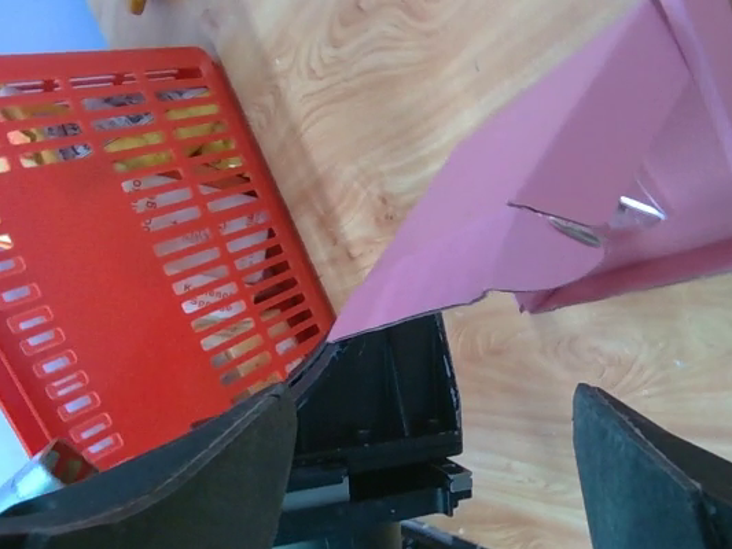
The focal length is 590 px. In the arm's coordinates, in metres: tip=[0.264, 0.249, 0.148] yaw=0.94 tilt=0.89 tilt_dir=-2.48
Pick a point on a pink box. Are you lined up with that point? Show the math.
Pink box: at (620, 188)
Where the gripper would land if lowered straight down: (697, 230)
Error right in the picture ≈ 0.005 m (measured in the arm's xy plane; from this camera angle, the point appears left of the landing spot)
Error up in the picture ≈ 0.037 m
Picture right, in the arm's axes = (cos(yaw), sin(yaw)) = (cos(0.94), sin(0.94)) = (0.590, 0.808)
Picture up, in the arm's axes = (-sin(yaw), cos(yaw)) = (-0.808, 0.590)
Move = error right * picture right + error up * picture up = 0.005 * (0.590, 0.808) + 0.037 * (-0.808, 0.590) = (-0.027, 0.026) m
Goal = tip + move = (0.264, 0.249) + (-0.027, 0.026) = (0.237, 0.275) m
Length of the move = sqrt((-0.027)^2 + 0.026^2) = 0.037 m
Lined up (within 0.02 m)? 0.037 >= 0.02, so no
